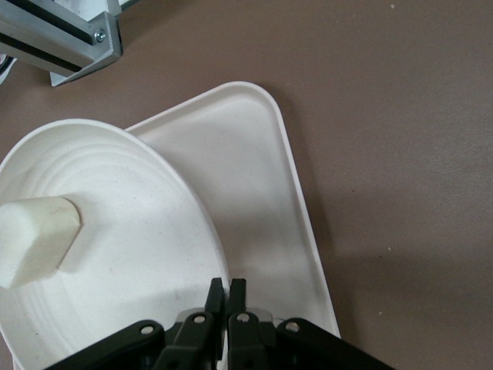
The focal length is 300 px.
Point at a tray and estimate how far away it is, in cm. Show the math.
Position in the image: (246, 177)
Edges: (190, 99), (333, 307)
Span in the image = √((333 - 190)² + (307 - 99)²) = 252 px
Actual span ≈ 16.6 cm
Distance = focal length × actual span / span in the image = 300 × 16.6 / 252 = 19.8 cm
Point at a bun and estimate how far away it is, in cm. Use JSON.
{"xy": [35, 239], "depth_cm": 19.6}
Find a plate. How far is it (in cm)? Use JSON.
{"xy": [115, 223], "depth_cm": 20.6}
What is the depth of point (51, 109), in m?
0.286
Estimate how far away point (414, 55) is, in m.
0.168
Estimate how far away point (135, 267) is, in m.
0.203
